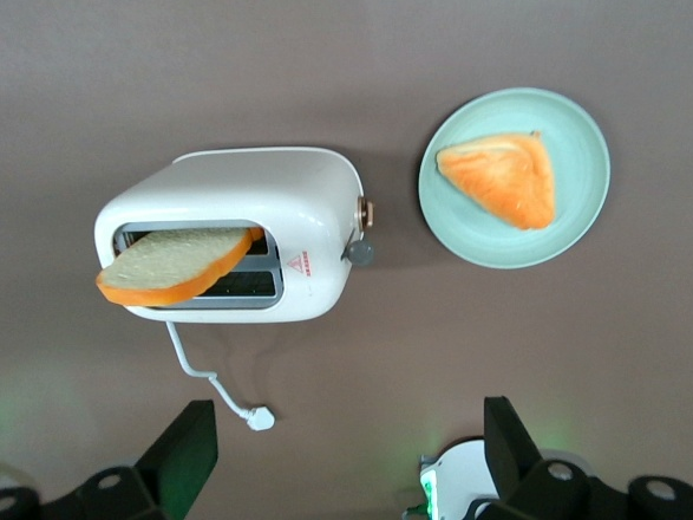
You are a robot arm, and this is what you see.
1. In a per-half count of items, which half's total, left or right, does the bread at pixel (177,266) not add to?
Right.
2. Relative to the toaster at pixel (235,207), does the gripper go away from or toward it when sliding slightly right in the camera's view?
Away from.
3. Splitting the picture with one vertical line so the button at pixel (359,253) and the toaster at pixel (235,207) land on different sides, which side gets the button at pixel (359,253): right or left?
Right.
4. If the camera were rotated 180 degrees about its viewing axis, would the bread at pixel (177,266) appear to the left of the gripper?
No.
